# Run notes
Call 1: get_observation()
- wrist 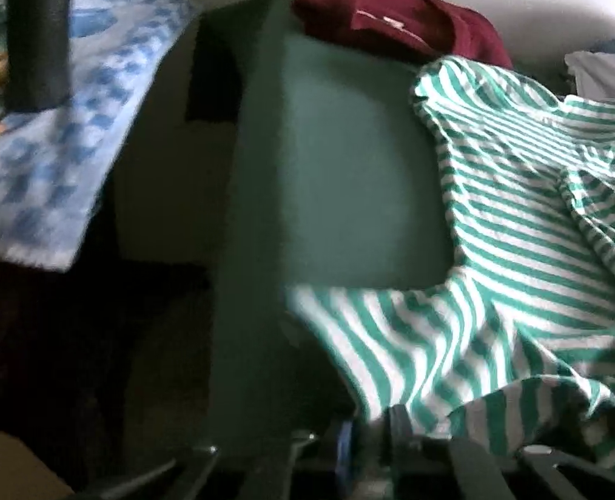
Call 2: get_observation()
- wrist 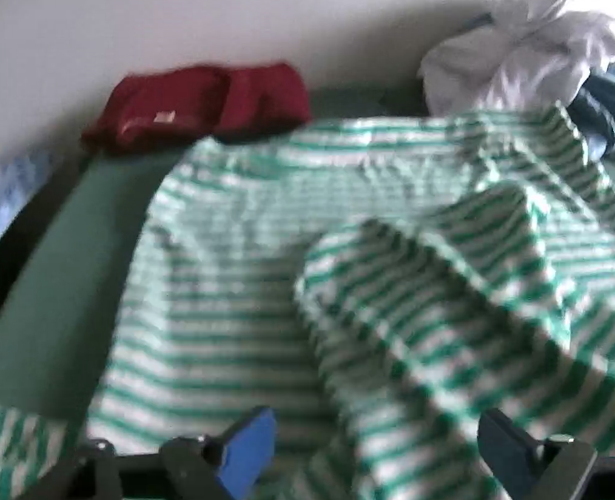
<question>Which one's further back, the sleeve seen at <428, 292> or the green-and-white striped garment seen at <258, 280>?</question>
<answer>the green-and-white striped garment</answer>
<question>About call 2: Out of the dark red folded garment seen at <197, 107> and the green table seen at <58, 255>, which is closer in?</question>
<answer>the green table</answer>
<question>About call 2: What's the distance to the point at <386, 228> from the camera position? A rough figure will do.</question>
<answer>approx. 34 cm</answer>
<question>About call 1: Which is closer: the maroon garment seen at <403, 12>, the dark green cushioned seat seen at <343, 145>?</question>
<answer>the dark green cushioned seat</answer>
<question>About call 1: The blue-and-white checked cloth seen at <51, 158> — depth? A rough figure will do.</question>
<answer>approx. 28 cm</answer>
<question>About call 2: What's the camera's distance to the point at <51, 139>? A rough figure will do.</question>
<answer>approx. 69 cm</answer>
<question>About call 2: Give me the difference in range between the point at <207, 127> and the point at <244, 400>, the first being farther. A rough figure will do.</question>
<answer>approx. 27 cm</answer>
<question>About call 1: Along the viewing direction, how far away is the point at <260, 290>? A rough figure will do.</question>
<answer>approx. 24 cm</answer>
